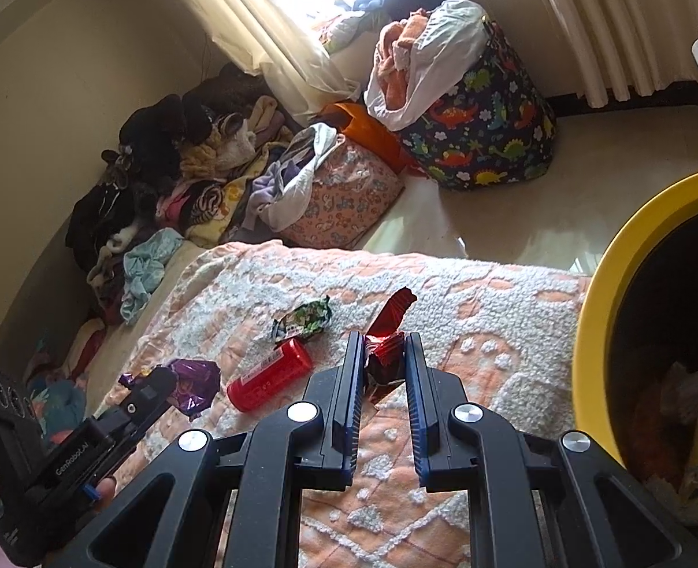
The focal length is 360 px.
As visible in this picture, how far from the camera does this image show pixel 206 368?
206 mm

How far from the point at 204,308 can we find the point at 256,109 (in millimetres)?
1374

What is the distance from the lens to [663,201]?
16.3 cm

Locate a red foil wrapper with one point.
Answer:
(388, 334)

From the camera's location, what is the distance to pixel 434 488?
0.068 metres

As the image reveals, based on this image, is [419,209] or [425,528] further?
[419,209]

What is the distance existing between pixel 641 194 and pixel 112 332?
6.599ft

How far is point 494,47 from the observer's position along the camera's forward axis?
2.553ft

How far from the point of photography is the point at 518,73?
2.763 feet

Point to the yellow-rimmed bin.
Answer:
(594, 316)

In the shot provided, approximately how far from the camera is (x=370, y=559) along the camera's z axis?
0.569 feet

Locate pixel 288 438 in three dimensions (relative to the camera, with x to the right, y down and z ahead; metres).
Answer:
(-0.014, 0.034, 0.073)

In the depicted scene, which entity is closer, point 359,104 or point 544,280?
point 544,280

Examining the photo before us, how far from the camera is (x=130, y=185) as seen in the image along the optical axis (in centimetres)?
147.5

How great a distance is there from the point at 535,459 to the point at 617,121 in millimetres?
1296

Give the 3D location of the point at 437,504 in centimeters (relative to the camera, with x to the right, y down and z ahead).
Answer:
(4.9, 13.5, 18.1)

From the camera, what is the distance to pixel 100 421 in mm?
142

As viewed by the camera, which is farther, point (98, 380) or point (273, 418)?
point (98, 380)

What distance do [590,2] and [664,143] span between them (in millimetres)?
479
